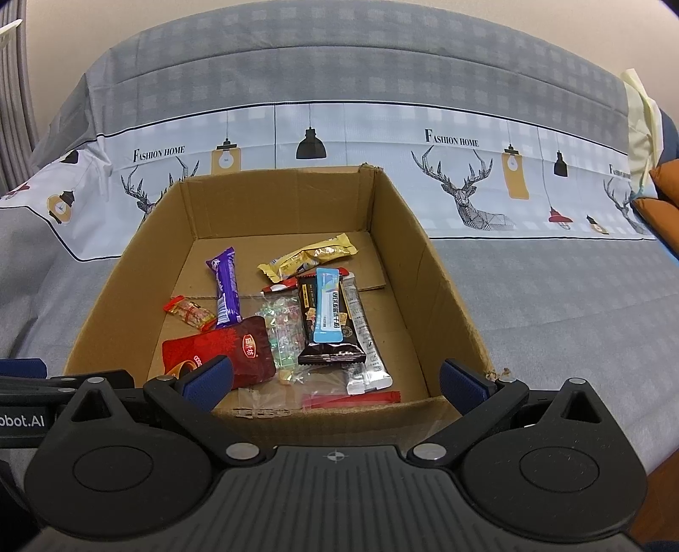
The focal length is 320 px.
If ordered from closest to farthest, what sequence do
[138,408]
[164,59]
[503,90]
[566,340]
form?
[138,408]
[566,340]
[164,59]
[503,90]

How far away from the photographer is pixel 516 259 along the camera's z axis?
0.48 metres

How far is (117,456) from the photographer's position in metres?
0.05

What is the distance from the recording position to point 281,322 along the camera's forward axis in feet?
1.04

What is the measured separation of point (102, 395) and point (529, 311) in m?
0.46

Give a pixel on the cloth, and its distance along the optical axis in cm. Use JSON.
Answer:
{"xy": [551, 297], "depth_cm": 40.1}

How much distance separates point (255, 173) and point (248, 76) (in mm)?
308

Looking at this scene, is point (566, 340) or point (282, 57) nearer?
point (566, 340)

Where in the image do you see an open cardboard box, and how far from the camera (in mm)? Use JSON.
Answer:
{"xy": [441, 271], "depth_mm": 238}

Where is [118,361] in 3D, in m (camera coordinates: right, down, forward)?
(-0.189, 0.066, 0.220)

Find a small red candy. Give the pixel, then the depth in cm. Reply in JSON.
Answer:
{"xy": [188, 311], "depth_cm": 32.5}

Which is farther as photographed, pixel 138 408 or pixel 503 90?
pixel 503 90

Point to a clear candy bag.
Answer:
(285,328)

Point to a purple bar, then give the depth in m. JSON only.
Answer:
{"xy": [227, 288], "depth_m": 0.334}

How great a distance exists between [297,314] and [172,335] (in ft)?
0.47

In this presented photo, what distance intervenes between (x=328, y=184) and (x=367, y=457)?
1.330 ft

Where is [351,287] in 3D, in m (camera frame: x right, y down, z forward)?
(0.016, 0.003, 0.357)

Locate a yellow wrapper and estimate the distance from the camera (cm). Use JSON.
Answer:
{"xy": [309, 254], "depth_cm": 38.8}

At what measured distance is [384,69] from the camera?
1.778ft

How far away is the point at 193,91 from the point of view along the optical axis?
1.719 ft

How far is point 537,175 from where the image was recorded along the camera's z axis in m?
0.62

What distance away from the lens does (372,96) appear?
1.859 feet

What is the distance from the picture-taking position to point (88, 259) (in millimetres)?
460
